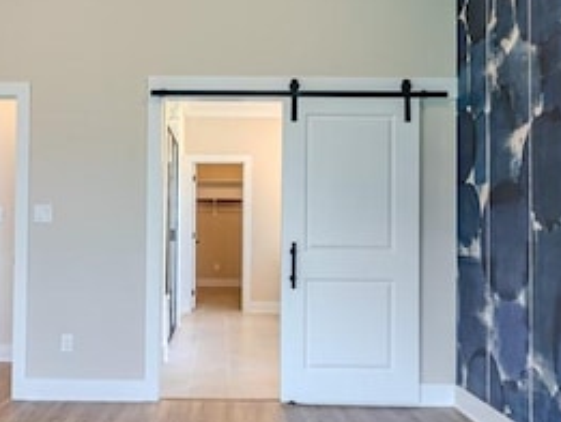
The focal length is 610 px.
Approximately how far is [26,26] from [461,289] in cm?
341

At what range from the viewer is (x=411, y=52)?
427 cm

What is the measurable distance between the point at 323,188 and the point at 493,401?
163 cm

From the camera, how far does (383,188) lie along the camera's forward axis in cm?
422

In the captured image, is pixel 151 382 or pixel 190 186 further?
pixel 190 186

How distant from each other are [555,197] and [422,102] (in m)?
1.41

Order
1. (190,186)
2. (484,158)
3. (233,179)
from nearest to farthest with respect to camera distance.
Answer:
(484,158) < (190,186) < (233,179)

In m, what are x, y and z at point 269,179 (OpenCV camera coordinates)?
(-0.19, -0.44, 8.58)

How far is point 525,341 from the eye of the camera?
334 cm

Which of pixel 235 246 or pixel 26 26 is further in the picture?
pixel 235 246

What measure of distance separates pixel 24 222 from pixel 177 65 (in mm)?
1480

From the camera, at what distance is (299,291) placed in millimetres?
4157

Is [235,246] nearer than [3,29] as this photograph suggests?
No

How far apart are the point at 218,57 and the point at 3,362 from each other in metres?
3.09

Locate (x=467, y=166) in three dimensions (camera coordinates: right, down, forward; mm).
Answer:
(1179, -285, 4131)

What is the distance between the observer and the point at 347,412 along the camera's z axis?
401cm

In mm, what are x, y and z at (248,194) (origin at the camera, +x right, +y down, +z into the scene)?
(-489, -225, 8523)

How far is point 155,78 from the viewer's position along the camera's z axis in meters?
4.05

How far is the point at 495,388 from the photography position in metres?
3.66

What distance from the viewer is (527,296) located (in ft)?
10.9

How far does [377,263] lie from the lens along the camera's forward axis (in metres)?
4.21

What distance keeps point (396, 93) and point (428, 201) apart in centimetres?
76

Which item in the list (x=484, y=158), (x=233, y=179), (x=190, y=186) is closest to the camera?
(x=484, y=158)
